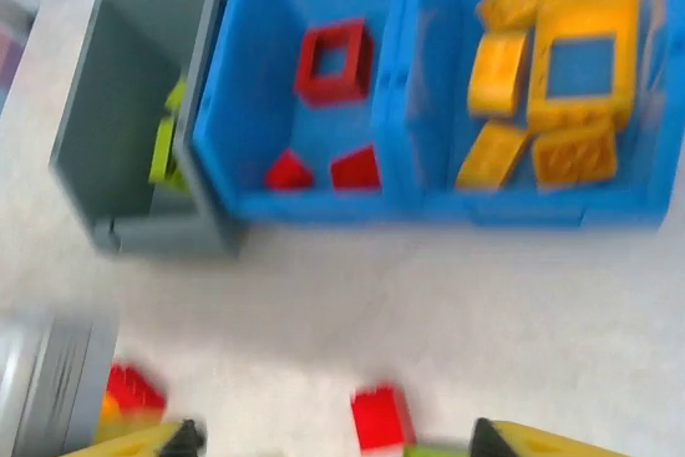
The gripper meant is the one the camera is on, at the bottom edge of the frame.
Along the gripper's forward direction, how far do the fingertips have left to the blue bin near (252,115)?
0.354 m.
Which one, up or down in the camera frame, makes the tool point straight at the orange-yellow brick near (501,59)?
Up.
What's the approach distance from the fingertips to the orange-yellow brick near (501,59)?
0.321 m.
